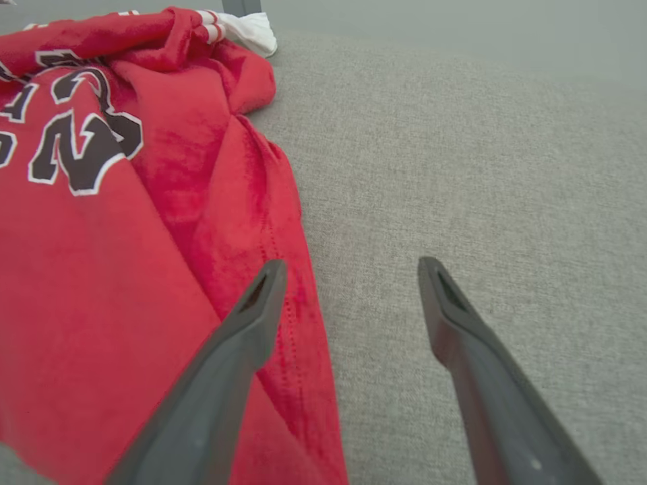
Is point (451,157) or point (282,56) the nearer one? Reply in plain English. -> Point (451,157) and point (282,56) differ in depth, and the closer of them is point (451,157).
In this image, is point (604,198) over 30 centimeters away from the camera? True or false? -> False.
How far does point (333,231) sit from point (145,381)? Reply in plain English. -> A string stretched from point (145,381) to point (333,231) would measure 9.9 centimeters.
